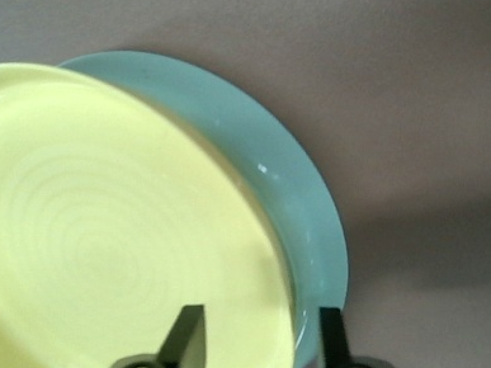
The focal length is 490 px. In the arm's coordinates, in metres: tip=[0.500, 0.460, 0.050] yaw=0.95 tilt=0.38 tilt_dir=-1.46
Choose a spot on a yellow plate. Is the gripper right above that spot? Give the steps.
Yellow plate: pixel (62, 213)
Spot straight below the gripper: (281, 300)
Error right in the image ≈ -0.102 m
Error up in the image ≈ 0.018 m
Image right, in the arm's axes = (cos(yaw), sin(yaw)) = (cos(0.95), sin(0.95)) = (0.582, 0.813)
Image up, in the arm's axes = (-sin(yaw), cos(yaw)) = (-0.813, 0.582)
Move = error right × image right + error up × image up = -0.102 × (0.582, 0.813) + 0.018 × (-0.813, 0.582) = (-0.074, -0.072) m
Goal = tip + move = (0.500, 0.460) + (-0.074, -0.072) = (0.426, 0.388) m
Distance to move = √((-0.074)² + (-0.072)²) = 0.103 m
Lined up (within 0.02 m)? 0.103 ≥ 0.02, so no
